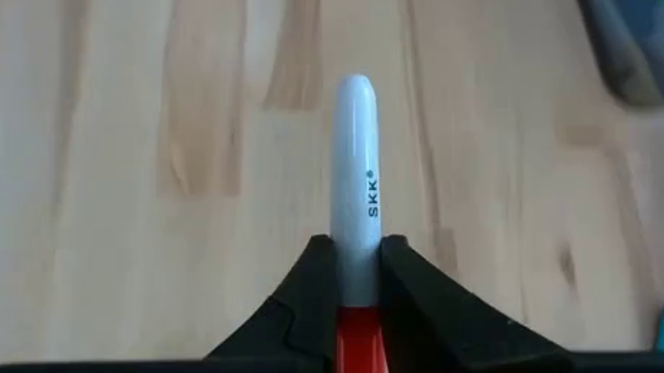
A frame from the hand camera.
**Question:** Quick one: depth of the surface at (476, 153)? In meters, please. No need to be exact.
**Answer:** 0.26 m.

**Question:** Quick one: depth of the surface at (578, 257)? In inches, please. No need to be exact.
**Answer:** 10 in.

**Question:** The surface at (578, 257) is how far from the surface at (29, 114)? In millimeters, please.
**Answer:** 295 mm.

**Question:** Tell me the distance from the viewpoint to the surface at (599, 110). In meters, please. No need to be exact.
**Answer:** 0.28 m.

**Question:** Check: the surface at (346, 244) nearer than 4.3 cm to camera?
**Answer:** No.

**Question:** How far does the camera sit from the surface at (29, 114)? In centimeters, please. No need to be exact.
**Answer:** 24 cm.

